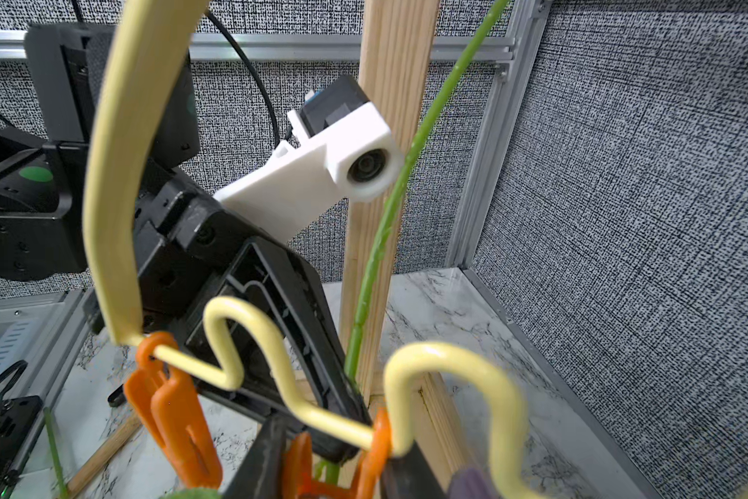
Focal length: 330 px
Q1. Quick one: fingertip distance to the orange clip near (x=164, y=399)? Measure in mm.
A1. 61mm

